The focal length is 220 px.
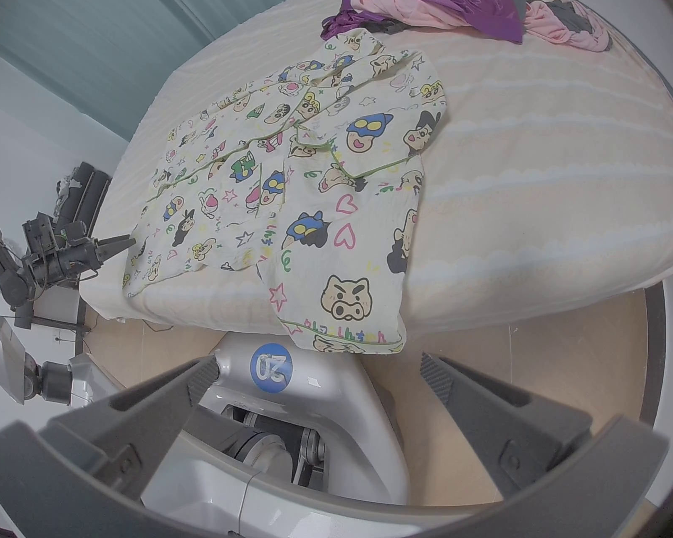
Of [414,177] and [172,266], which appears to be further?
[172,266]

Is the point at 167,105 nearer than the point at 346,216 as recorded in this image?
No

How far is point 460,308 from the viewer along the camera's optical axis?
186 millimetres

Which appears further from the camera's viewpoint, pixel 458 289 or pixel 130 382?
pixel 130 382

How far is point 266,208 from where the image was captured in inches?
9.86

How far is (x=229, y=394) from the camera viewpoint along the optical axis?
400 millimetres

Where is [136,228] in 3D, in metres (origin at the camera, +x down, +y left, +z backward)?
(-0.087, 0.463, -0.376)

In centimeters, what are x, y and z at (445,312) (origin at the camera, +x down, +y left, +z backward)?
(4.0, -9.9, -18.8)

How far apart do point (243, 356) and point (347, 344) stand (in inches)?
12.55

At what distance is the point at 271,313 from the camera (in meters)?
0.246

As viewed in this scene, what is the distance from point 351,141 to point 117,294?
0.590 metres

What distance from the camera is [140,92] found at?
1.040m

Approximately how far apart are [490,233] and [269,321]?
25.2 cm

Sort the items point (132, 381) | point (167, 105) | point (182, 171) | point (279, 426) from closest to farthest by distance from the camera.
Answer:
1. point (182, 171)
2. point (279, 426)
3. point (167, 105)
4. point (132, 381)

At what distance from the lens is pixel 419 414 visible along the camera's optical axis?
0.493 metres

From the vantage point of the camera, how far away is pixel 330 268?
0.200 metres

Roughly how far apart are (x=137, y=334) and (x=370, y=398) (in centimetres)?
136.7

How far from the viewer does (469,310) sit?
0.188m

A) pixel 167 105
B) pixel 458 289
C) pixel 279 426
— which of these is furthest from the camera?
pixel 167 105

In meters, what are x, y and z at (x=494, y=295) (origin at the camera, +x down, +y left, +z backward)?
(0.026, -0.143, -0.176)

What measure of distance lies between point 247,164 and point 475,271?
320 mm

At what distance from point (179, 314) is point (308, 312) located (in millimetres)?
256

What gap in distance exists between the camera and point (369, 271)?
0.609 ft
